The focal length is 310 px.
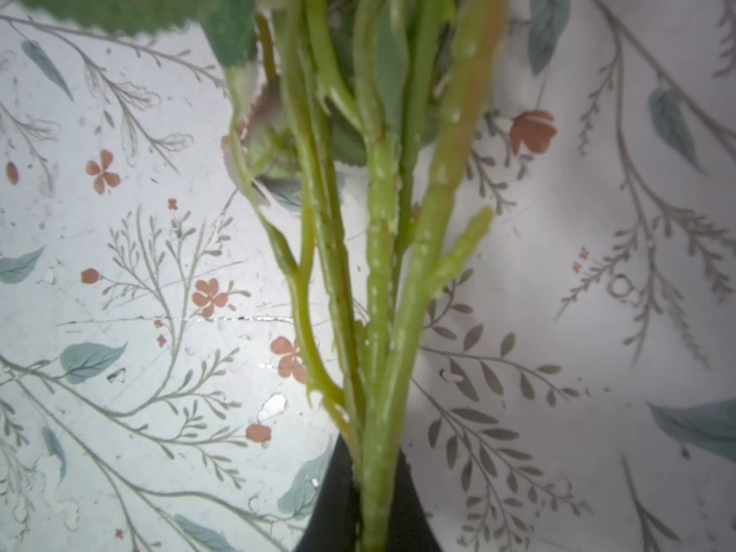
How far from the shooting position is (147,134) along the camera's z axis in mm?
106

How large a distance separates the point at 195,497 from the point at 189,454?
15 mm

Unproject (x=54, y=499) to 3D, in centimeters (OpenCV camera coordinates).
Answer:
(-12.9, 8.5, 12.7)

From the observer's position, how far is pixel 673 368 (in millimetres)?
83

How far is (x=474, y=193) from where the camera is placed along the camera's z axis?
89 mm

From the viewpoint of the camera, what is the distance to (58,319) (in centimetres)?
12.0

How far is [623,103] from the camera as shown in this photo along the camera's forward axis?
0.263 ft

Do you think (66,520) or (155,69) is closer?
(155,69)

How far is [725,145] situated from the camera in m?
0.077

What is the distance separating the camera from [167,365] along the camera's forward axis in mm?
112

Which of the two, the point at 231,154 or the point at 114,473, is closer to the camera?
the point at 231,154

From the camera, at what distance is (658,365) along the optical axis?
0.084 metres

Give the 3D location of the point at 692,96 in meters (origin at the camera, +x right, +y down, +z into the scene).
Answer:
(0.082, -0.042, 0.077)

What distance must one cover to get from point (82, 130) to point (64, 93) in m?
0.015

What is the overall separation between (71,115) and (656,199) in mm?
190

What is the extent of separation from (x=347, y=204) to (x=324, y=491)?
0.231 ft
